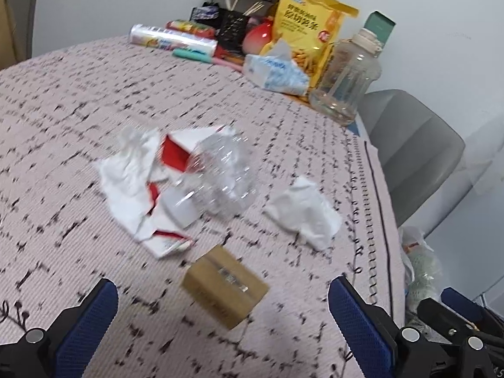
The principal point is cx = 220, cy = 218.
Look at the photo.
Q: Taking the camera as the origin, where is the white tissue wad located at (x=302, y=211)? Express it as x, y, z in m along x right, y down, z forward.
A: (0.066, 0.004, 0.210)
